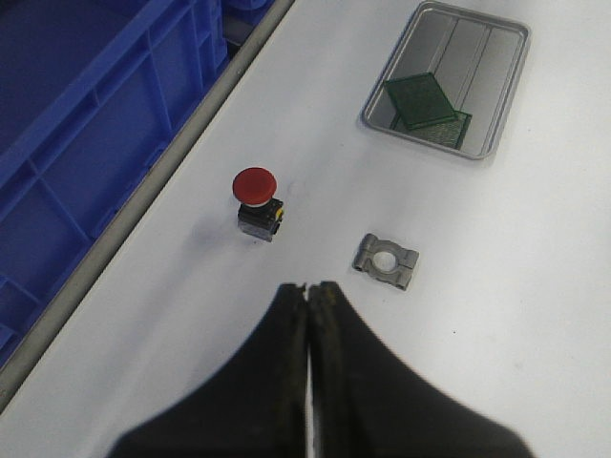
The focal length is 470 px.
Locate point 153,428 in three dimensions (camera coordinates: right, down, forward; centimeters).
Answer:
(-1.8, 2.7, 5.7)

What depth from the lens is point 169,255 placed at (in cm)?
45.8

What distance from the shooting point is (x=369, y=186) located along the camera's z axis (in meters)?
0.49

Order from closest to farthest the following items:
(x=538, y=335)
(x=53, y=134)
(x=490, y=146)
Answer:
(x=53, y=134)
(x=538, y=335)
(x=490, y=146)

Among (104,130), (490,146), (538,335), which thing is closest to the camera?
(104,130)

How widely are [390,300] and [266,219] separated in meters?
0.14

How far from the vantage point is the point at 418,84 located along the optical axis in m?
0.56

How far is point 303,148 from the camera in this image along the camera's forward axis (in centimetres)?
52.3

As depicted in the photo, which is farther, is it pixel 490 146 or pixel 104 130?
pixel 490 146

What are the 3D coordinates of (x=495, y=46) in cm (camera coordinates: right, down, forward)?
(23.8, -20.4, 59.6)

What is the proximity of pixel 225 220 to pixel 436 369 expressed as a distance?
0.24m

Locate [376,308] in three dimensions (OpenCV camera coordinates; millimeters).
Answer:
(64, 92, 426)

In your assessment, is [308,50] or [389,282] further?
[308,50]

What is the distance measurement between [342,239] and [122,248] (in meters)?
0.22

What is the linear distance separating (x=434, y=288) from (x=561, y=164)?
20.6 cm

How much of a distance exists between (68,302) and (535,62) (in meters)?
0.58

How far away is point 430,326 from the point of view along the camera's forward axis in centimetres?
41.7

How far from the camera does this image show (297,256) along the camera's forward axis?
455 millimetres

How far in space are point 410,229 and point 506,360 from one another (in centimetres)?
14.3

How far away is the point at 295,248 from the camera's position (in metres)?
0.46

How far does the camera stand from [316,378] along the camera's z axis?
10.0cm

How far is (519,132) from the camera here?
52.7cm

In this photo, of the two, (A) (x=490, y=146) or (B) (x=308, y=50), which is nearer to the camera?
(A) (x=490, y=146)
